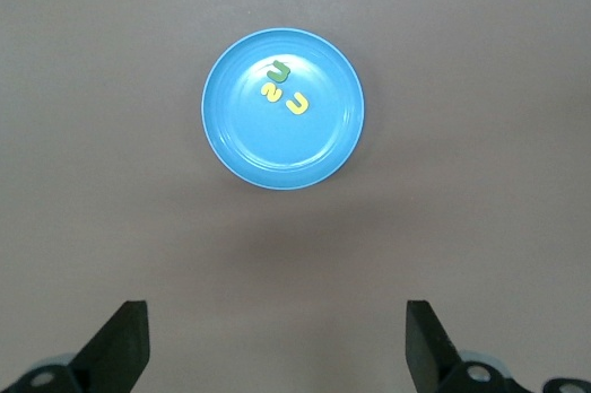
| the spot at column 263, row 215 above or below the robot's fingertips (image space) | Above |
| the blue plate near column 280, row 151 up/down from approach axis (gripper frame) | Up by 1.9 cm |
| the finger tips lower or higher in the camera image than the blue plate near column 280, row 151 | Lower |
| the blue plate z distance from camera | 55.9 cm |
